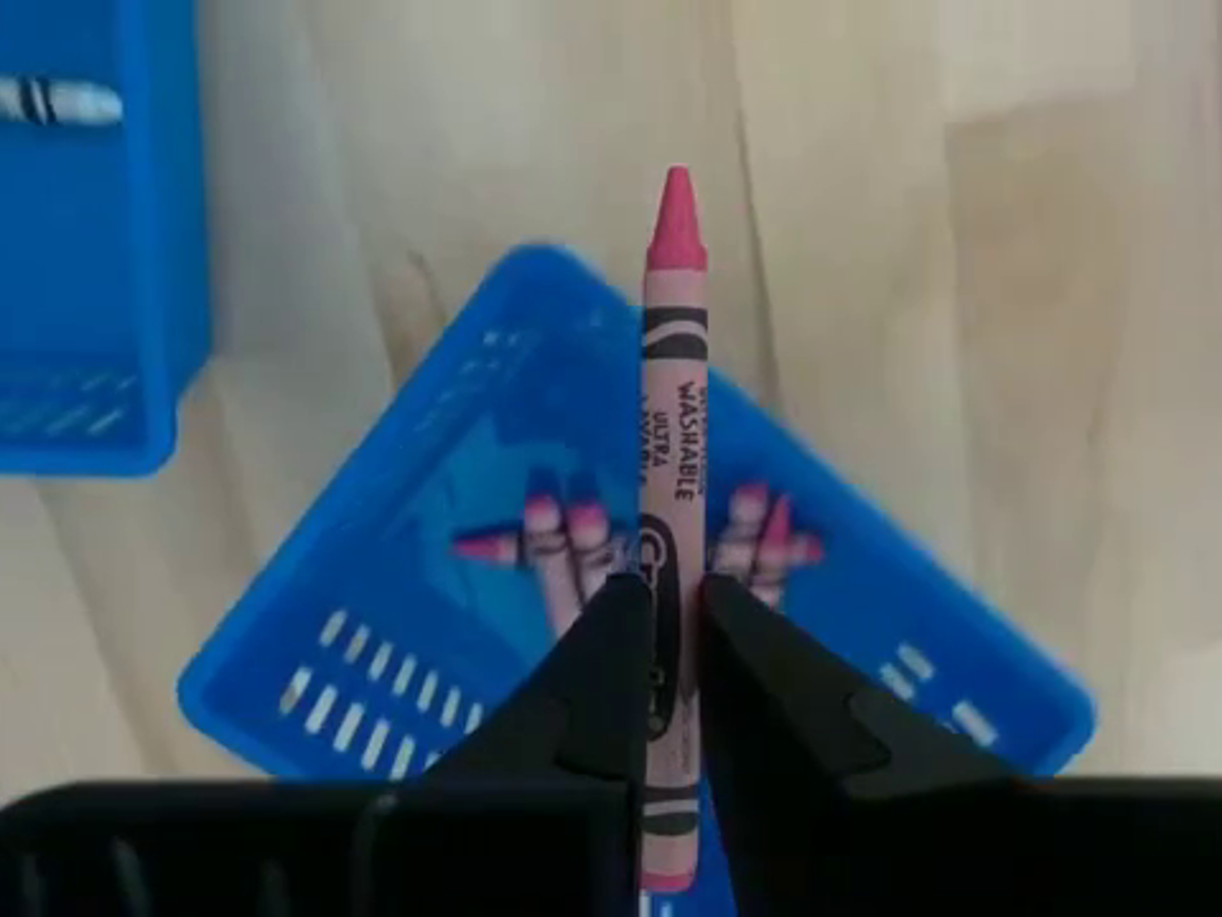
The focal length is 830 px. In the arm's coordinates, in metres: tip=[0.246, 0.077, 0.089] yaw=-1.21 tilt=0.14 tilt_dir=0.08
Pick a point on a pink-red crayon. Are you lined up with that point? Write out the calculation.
Pink-red crayon: pixel (675, 255)
Spot straight below the gripper: (632, 455)
Gap right in the image ≈ -0.002 m
Gap up in the image ≈ 0.045 m
Image right, in the arm's axes = (cos(yaw), sin(yaw)) = (cos(-1.21), sin(-1.21)) = (0.353, -0.936)
Image up, in the arm's axes = (-sin(yaw), cos(yaw)) = (0.936, 0.353)
Move = gap right * image right + gap up * image up = -0.002 * (0.353, -0.936) + 0.045 * (0.936, 0.353) = (0.041, 0.018) m
New position = tip + move = (0.246, 0.077) + (0.041, 0.018) = (0.287, 0.095) m
Length of the move = sqrt(0.041^2 + 0.018^2) = 0.045 m
Lined up (within 0.02 m)? 0.045 >= 0.02, so no
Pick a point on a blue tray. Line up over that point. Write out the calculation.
Blue tray: pixel (383, 638)
Spot straight below the gripper: (632, 455)
Gap right in the image ≈ -0.062 m
Gap up in the image ≈ -0.045 m
Image right, in the arm's axes = (cos(yaw), sin(yaw)) = (cos(-1.21), sin(-1.21)) = (0.353, -0.936)
Image up, in the arm's axes = (-sin(yaw), cos(yaw)) = (0.936, 0.353)
Move = gap right * image right + gap up * image up = -0.062 * (0.353, -0.936) + (-0.045) * (0.936, 0.353) = (-0.064, 0.042) m
New position = tip + move = (0.246, 0.077) + (-0.064, 0.042) = (0.182, 0.119) m
Length of the move = sqrt((-0.064)^2 + 0.042^2) = 0.077 m
Lined up before moving (within 0.02 m)? 0.077 >= 0.02, so no
